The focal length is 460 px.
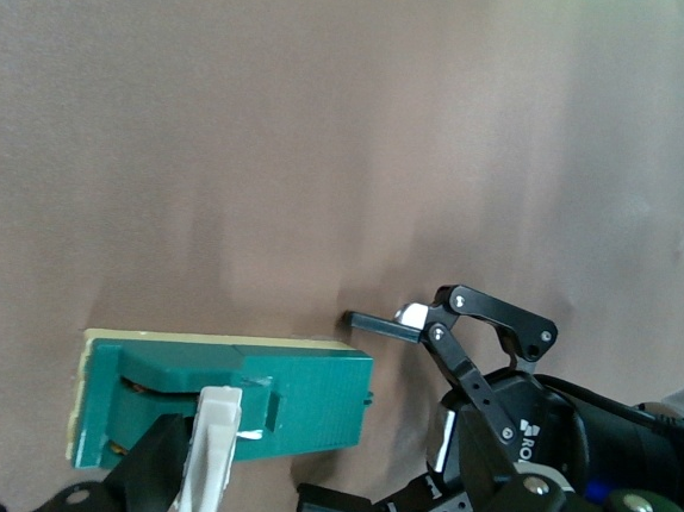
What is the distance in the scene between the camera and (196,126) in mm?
193

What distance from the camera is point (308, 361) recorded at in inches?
7.67

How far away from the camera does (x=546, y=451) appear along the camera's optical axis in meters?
0.199

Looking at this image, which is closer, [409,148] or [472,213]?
[409,148]

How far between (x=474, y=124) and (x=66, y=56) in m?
0.217

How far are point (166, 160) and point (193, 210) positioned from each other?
2.3 centimetres

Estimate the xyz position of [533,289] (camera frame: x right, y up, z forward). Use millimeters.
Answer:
(140, -25, 334)

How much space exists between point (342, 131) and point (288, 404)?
0.434 feet

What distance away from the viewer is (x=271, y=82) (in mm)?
209

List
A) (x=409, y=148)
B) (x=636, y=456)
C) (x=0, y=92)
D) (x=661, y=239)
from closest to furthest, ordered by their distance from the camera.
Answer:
(x=0, y=92), (x=636, y=456), (x=409, y=148), (x=661, y=239)

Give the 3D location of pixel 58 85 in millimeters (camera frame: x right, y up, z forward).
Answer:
(-101, 61, 166)

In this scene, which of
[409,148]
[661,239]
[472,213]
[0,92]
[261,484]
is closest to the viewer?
[0,92]

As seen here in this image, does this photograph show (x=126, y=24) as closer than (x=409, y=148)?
Yes

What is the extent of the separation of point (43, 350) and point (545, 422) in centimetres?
20.6

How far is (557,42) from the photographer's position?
0.323 m

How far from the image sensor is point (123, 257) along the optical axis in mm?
182

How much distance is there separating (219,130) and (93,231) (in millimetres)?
65

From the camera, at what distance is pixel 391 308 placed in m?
0.260

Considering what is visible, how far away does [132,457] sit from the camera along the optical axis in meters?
0.122

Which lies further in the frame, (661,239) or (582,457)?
(661,239)

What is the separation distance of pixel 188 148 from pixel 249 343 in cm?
8.6

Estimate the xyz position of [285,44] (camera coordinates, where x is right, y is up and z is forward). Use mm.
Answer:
(-26, 97, 211)

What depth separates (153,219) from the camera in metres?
0.187
